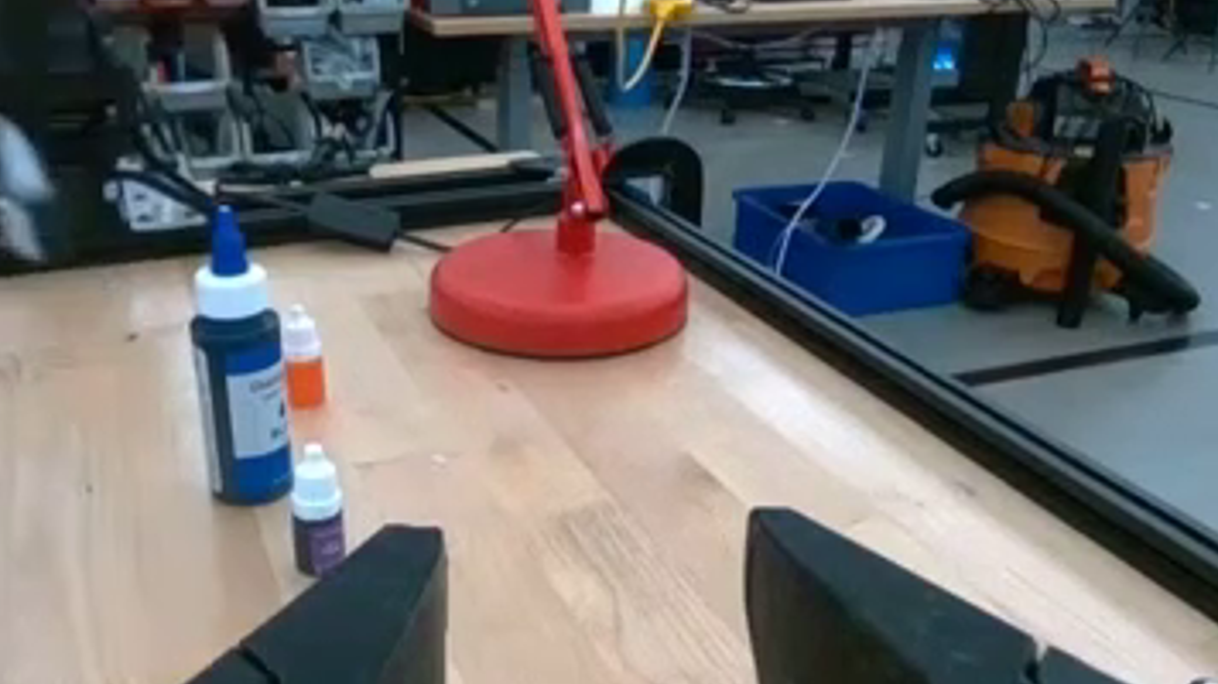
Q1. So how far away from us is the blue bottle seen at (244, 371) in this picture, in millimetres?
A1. 433 millimetres

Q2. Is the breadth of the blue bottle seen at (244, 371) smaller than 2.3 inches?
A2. yes

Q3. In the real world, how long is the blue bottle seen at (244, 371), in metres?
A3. 0.123 metres

